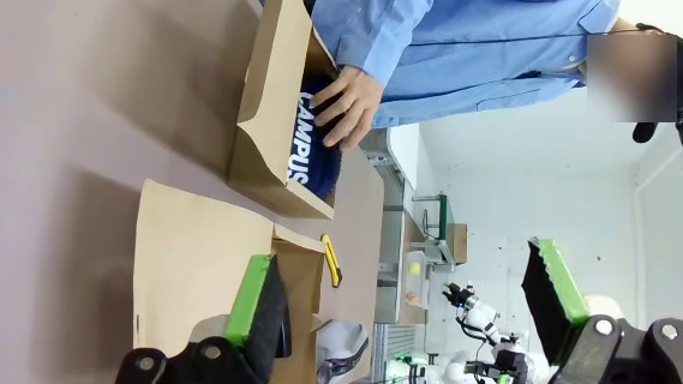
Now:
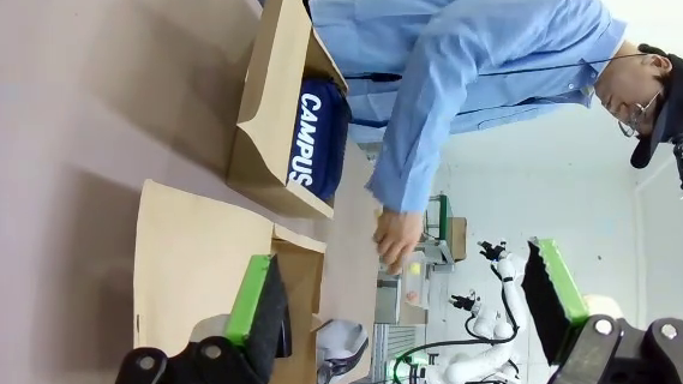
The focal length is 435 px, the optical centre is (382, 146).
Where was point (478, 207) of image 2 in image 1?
[478, 207]
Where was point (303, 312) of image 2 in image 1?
[303, 312]
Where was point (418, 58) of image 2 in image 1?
moved
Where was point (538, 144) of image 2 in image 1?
[538, 144]
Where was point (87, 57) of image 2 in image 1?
[86, 56]
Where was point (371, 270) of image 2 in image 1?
[371, 270]
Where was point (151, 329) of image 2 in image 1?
[151, 329]
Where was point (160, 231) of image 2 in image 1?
[160, 230]
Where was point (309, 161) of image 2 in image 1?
[305, 159]
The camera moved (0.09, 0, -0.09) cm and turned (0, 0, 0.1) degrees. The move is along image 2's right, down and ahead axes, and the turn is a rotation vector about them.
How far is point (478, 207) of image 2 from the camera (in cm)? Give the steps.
Same point in image 1: (478, 207)
Lens distortion: small
Without the rotation = (478, 207) rotated by (0, 0, -0.1) degrees = (478, 207)
Parallax in x = 478 - 478 = 0 px, too small to triangulate
Depth ≈ 367.5 cm
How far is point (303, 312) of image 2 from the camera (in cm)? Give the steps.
Same point in image 1: (303, 312)
Lens distortion: too large to triangulate
Depth ≈ 62.3 cm
